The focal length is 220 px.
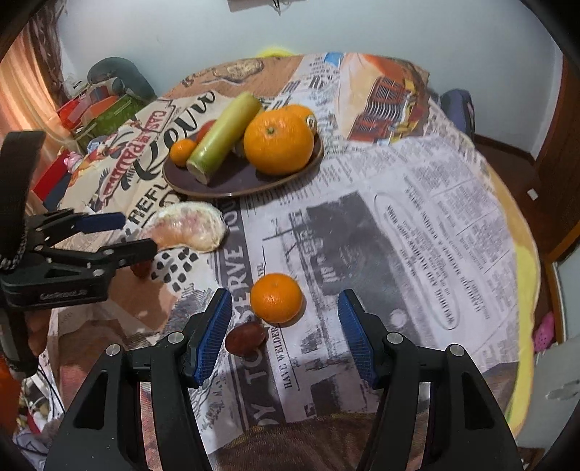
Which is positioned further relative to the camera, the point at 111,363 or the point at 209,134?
the point at 209,134

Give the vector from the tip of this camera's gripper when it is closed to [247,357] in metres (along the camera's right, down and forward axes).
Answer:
(-0.026, 0.043, 0.006)

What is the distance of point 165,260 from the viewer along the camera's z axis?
0.613ft

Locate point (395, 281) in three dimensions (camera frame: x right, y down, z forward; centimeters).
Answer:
(8.2, 3.0, 14.8)

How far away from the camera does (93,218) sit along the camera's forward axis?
0.159 meters

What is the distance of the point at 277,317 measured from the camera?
0.136 m

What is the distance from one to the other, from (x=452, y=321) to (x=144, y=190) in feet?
1.155

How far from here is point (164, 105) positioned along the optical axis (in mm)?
409

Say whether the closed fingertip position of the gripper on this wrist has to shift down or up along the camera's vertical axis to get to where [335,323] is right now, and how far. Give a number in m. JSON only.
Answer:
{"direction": "down", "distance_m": 0.019}

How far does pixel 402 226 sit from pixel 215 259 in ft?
0.522

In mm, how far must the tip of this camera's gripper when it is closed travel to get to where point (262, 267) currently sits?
50

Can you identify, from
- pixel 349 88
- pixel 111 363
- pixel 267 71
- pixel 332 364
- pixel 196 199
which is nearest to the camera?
pixel 111 363

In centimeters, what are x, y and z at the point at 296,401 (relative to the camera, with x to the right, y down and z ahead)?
(0.8, 10.2, 11.5)

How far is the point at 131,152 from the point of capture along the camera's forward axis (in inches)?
12.78

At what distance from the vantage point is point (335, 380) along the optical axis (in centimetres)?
11.9

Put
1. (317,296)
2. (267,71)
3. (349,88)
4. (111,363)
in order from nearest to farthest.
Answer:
1. (111,363)
2. (317,296)
3. (349,88)
4. (267,71)

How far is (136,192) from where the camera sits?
0.843 feet

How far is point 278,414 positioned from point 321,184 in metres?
0.198

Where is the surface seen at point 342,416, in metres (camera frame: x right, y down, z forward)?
(0.037, 0.111, 0.105)

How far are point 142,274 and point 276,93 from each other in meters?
0.396

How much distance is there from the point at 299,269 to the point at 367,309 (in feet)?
0.191

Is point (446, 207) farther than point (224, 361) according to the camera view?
Yes

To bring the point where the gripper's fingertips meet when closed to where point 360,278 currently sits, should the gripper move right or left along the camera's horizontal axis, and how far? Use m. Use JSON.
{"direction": "right", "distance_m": 0.055}

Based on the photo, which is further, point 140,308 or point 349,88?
point 349,88

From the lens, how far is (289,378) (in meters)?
0.125

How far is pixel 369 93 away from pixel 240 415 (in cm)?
44.4

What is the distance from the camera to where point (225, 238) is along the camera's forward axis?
191 millimetres
